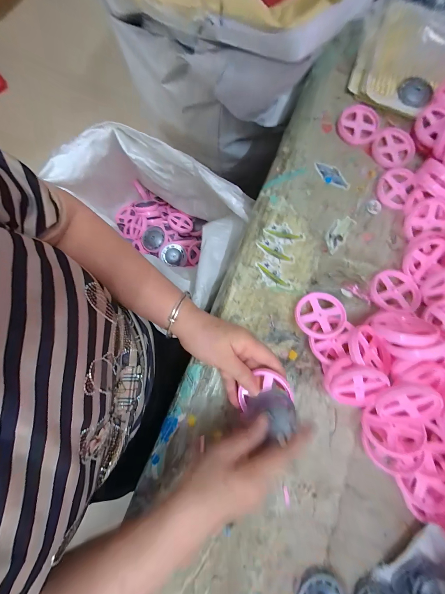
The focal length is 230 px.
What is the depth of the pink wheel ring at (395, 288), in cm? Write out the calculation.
Opposite edges: (369, 291), (419, 291)
Real span ≈ 7.0 cm
Span in pixels = 419 − 369 = 50 px
Depth = focal length × real span ÷ span in pixels = 230 × 7.0 ÷ 50 = 32.2 cm
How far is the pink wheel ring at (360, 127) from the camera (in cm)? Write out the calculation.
Opposite edges: (336, 124), (379, 124)
Real span ≈ 7.0 cm
Span in pixels = 379 − 336 = 43 px
Depth = focal length × real span ÷ span in pixels = 230 × 7.0 ÷ 43 = 37.4 cm
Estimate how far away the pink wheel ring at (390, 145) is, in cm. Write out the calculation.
Opposite edges: (370, 147), (415, 147)
Real span ≈ 7.3 cm
Span in pixels = 415 − 370 = 45 px
Depth = focal length × real span ÷ span in pixels = 230 × 7.3 ÷ 45 = 37.3 cm
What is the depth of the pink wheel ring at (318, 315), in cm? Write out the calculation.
Opposite edges: (294, 316), (346, 316)
Real span ≈ 7.2 cm
Span in pixels = 346 − 294 = 52 px
Depth = focal length × real span ÷ span in pixels = 230 × 7.2 ÷ 52 = 31.8 cm
